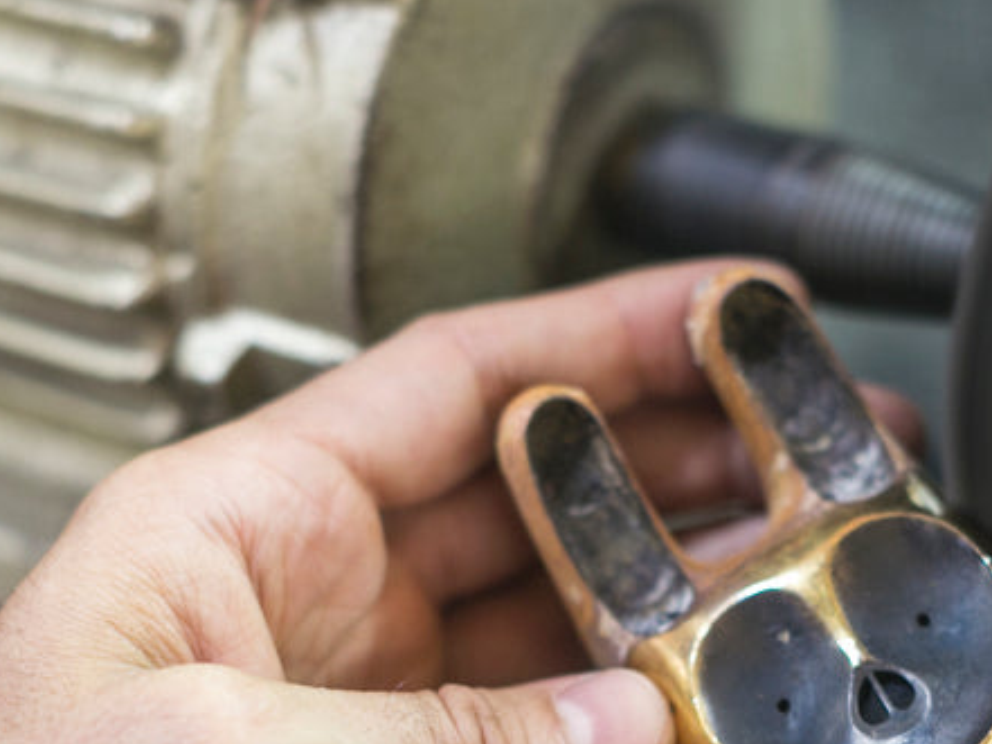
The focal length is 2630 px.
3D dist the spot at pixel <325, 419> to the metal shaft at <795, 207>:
4.2 inches
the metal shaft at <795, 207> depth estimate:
19.5 inches
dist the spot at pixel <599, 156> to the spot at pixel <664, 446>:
2.6 inches
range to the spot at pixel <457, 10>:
18.5 inches
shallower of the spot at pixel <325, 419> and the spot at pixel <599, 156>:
the spot at pixel <325, 419>
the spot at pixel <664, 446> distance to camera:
19.2 inches
